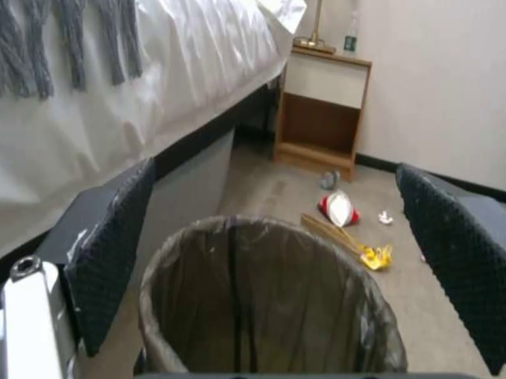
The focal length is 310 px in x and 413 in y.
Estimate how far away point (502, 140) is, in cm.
141.8
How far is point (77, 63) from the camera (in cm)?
33.3
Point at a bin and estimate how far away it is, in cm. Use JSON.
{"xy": [245, 294], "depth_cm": 40.6}
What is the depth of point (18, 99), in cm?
27.6
